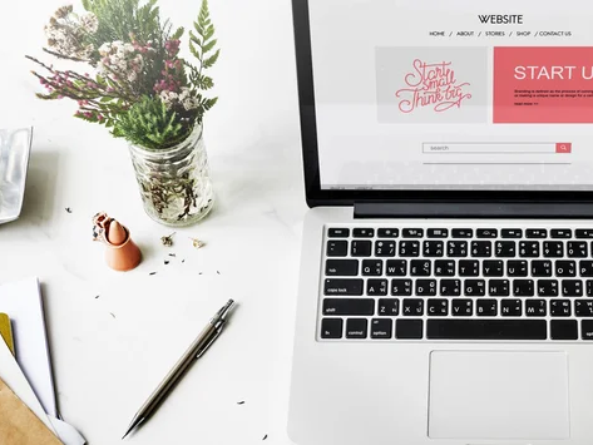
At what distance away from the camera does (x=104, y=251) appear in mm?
1066

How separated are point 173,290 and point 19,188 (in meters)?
0.22

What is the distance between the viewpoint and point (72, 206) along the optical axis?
1.11m

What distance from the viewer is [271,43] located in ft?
4.08

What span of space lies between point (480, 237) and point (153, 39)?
1.26ft

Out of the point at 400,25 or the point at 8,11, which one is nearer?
the point at 400,25

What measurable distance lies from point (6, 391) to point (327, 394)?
0.32 m

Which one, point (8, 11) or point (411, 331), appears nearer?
point (411, 331)

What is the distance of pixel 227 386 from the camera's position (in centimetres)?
95

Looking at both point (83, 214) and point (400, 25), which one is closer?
point (400, 25)

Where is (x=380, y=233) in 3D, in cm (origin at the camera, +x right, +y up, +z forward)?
(9, -1, 100)

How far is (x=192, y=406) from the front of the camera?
3.09 ft

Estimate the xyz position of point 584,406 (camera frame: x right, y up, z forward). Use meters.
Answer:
(0.27, -0.17, 0.90)

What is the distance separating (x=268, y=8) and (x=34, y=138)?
1.15ft

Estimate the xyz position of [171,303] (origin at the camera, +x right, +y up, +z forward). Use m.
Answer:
(-0.13, -0.09, 1.01)

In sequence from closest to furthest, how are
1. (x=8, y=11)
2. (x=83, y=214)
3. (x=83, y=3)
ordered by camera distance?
1. (x=83, y=3)
2. (x=83, y=214)
3. (x=8, y=11)

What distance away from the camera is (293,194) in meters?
1.10

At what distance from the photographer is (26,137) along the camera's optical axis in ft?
3.74

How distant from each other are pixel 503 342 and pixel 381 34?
32 centimetres

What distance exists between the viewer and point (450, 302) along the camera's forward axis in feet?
3.13

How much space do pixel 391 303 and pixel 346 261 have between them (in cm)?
7

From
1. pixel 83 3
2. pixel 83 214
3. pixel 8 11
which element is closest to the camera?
pixel 83 3

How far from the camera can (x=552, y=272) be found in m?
0.97
